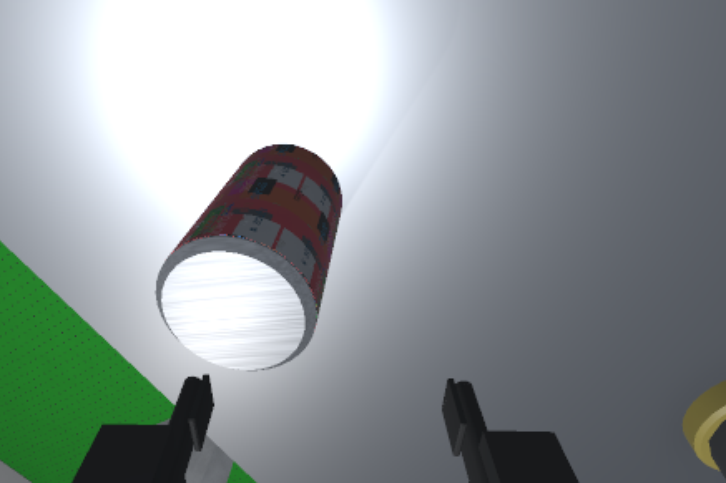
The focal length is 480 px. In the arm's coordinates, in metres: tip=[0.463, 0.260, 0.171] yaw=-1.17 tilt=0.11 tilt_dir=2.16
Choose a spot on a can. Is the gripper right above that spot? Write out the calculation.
Can: pixel (255, 263)
Where the gripper would land: (364, 162)
Offset right in the image ≈ -0.034 m
Offset up in the image ≈ 0.001 m
Image right, in the arm's axes = (cos(yaw), sin(yaw)) = (cos(-1.17), sin(-1.17)) = (0.390, -0.921)
Image up, in the arm's axes = (-sin(yaw), cos(yaw)) = (0.921, 0.390)
Move = offset right · image right + offset up · image up = -0.034 · (0.390, -0.921) + 0.001 · (0.921, 0.390) = (-0.012, 0.032) m
New position = tip + move = (0.463, 0.260) + (-0.012, 0.032) = (0.451, 0.292) m
Distance to move = √((-0.012)² + 0.032²) = 0.034 m
Lined up (within 0.02 m)? 0.034 ≥ 0.02, so no
